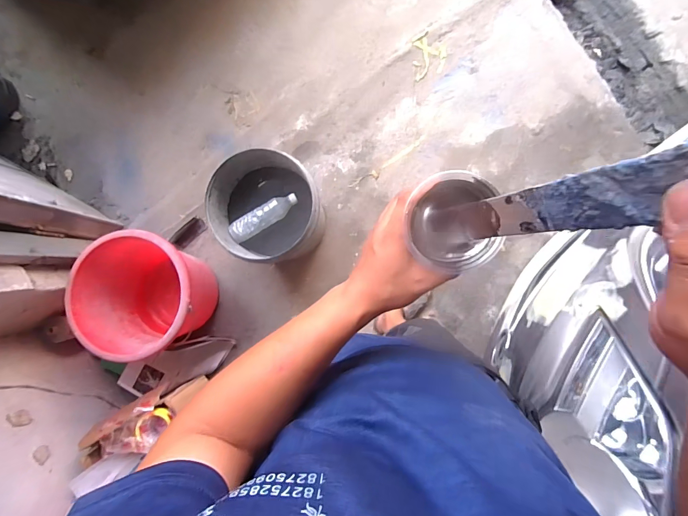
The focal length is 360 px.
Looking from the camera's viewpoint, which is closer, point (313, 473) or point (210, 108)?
point (313, 473)

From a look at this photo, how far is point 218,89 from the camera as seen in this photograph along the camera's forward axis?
4.804 feet

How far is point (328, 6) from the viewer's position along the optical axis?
140.1cm

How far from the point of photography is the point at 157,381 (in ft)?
4.086

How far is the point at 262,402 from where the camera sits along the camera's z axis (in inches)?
13.14

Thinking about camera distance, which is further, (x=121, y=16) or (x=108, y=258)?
(x=121, y=16)

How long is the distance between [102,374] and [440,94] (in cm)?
156.1

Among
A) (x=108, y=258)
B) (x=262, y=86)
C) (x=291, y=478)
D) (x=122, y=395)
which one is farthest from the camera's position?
(x=262, y=86)

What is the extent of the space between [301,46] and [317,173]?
0.511 m

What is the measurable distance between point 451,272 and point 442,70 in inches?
49.49

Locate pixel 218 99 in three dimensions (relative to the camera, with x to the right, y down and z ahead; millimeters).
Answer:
(-512, -648, 1458)

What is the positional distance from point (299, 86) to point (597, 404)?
4.257 feet

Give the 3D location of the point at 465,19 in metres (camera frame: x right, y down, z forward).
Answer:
(0.439, -0.866, 1.329)

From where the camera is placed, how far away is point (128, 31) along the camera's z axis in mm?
1648

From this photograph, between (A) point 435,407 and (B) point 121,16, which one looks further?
(B) point 121,16

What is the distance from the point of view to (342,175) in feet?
4.408

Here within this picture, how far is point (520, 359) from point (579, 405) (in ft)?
0.452

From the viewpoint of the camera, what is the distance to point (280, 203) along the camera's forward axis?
1.088m

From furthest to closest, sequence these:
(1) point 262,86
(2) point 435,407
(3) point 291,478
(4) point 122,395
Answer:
(1) point 262,86 → (4) point 122,395 → (2) point 435,407 → (3) point 291,478

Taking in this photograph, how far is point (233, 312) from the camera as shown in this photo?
1378 mm

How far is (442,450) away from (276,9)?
1682mm

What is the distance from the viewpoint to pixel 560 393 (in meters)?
0.723

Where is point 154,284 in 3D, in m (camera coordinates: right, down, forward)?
(-0.677, 0.095, 1.271)
